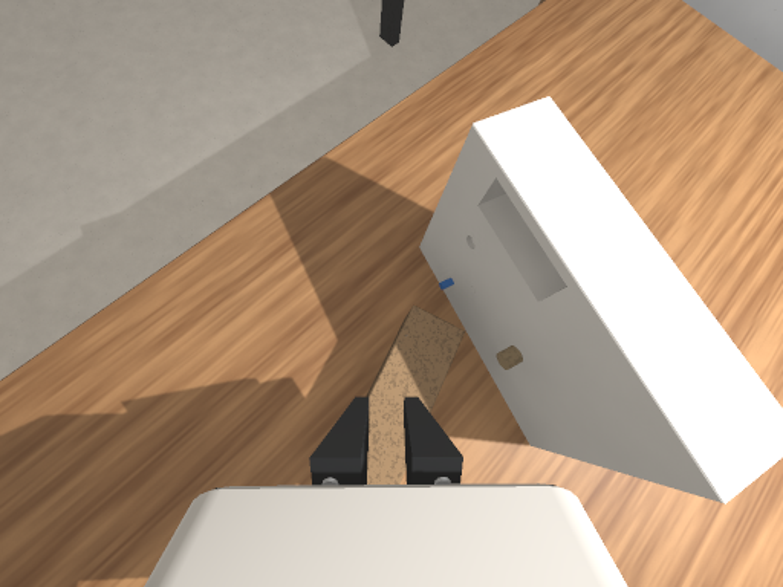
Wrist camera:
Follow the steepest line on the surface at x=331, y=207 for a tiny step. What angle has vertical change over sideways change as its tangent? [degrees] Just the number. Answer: 0
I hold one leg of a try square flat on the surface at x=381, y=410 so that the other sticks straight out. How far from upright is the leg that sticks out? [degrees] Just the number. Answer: 0
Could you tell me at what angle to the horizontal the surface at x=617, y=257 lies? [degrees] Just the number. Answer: 0
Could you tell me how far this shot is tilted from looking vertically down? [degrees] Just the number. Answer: 18
